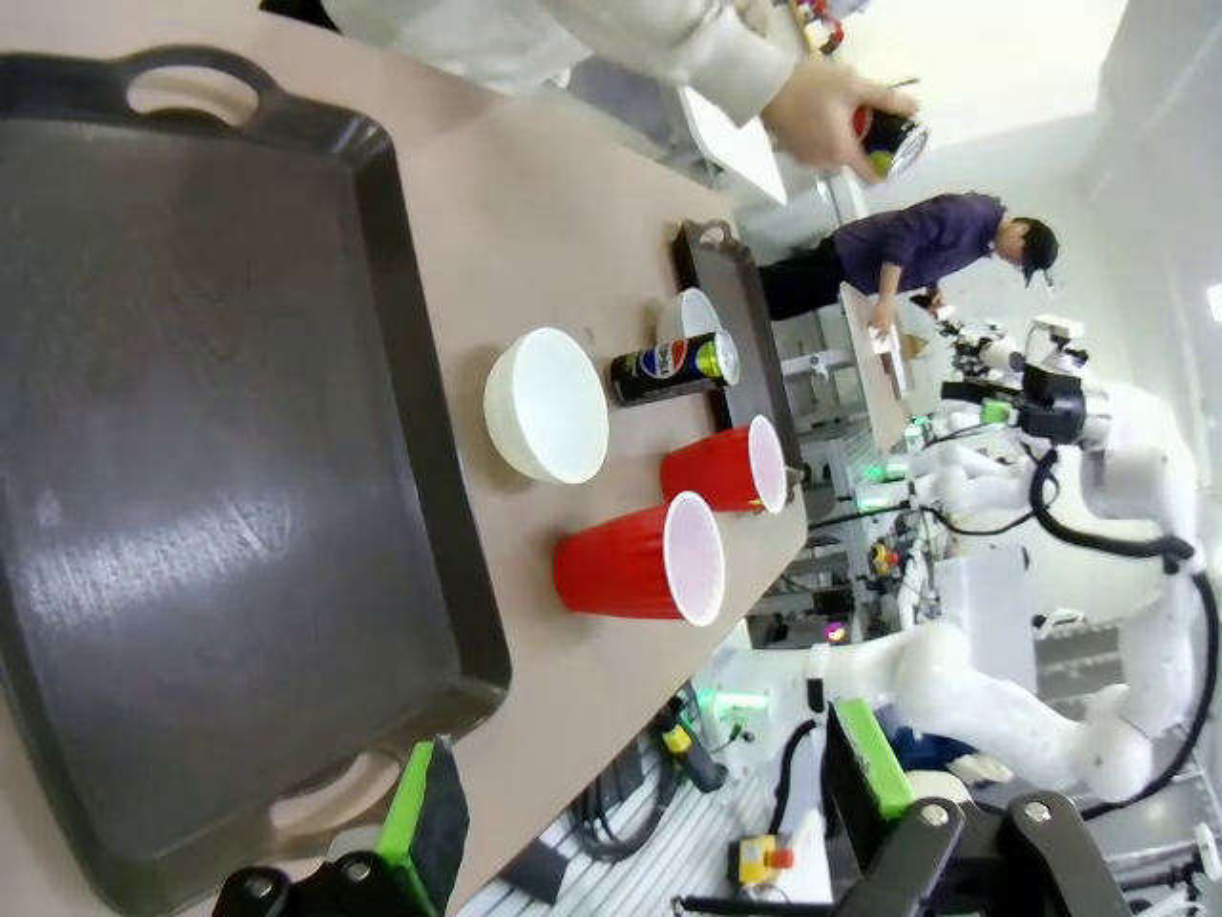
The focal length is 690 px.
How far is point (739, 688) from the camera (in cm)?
106.4
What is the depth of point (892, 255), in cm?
221.3
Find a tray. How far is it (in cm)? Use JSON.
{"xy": [239, 543], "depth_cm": 29.9}
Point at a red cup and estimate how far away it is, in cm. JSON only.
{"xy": [652, 562], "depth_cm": 45.5}
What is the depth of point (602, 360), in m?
0.638
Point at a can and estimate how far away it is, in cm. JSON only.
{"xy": [694, 363], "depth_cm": 59.2}
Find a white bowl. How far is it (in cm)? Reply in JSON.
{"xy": [545, 402], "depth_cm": 47.2}
